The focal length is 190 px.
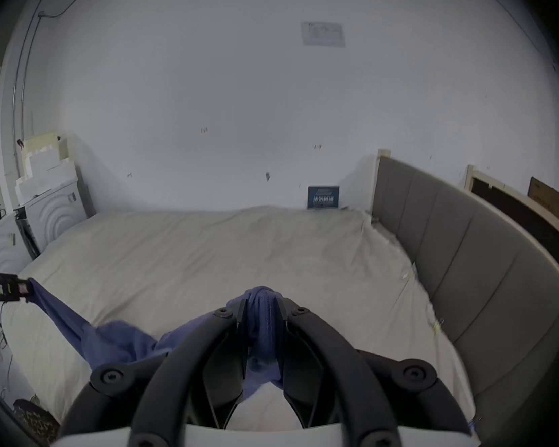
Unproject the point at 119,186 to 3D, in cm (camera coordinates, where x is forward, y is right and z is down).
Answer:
(108.3, -119.8, -27.7)

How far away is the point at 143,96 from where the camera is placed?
80.3 centimetres

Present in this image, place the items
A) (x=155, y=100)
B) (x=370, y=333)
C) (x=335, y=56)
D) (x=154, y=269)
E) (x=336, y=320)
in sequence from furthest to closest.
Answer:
(x=155, y=100) > (x=335, y=56) > (x=154, y=269) > (x=336, y=320) > (x=370, y=333)

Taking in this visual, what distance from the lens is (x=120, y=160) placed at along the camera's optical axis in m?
0.99

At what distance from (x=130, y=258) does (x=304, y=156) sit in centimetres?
97.5

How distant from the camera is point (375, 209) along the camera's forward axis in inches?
35.76

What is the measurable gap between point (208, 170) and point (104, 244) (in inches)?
28.46

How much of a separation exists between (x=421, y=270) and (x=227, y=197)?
1.02 meters

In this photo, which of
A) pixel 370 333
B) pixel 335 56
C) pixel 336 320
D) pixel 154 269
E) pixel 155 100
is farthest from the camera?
pixel 155 100

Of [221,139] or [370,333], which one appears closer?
[370,333]

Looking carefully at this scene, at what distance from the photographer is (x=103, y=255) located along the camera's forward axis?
0.63 m

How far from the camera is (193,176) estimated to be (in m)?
1.05

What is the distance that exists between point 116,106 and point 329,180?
1.50m

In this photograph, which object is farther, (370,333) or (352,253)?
(352,253)

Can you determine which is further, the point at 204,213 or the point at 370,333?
the point at 204,213

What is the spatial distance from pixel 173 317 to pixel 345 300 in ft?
1.53

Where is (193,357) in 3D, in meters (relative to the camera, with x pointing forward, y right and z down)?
(0.052, -0.030, 0.048)

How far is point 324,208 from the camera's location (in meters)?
1.10

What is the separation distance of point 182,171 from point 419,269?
125.8 centimetres

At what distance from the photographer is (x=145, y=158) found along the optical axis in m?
0.99

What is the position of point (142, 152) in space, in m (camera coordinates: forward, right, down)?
(0.973, -0.885, -0.463)

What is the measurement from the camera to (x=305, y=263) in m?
0.63

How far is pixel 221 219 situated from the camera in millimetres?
959
